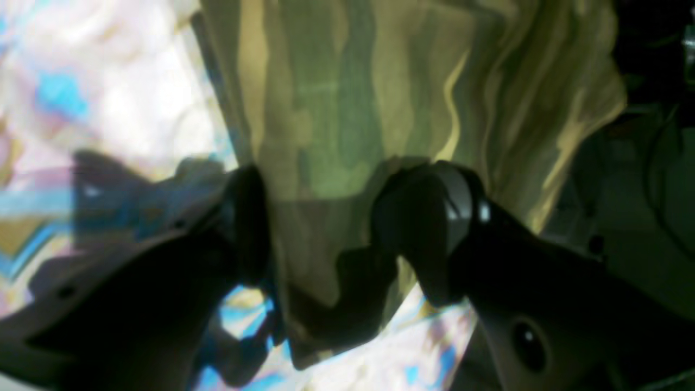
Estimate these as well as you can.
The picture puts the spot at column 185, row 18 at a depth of 0.107 m.
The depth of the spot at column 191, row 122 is 0.102 m.
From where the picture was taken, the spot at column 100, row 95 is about 0.097 m away.
